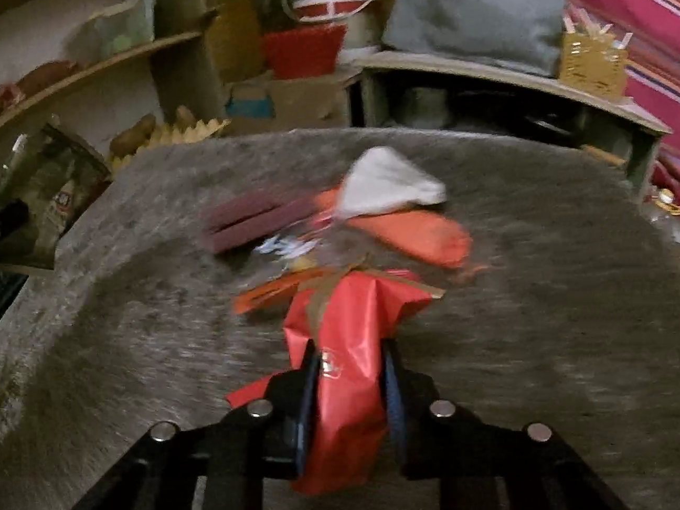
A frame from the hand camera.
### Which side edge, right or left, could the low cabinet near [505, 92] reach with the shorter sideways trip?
right

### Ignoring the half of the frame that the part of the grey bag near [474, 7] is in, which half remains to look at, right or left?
left

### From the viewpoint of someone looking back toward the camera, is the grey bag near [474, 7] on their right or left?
left

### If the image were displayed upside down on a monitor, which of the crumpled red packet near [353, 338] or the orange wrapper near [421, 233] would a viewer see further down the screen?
the orange wrapper

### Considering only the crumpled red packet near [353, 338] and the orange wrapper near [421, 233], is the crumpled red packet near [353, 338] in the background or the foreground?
the foreground

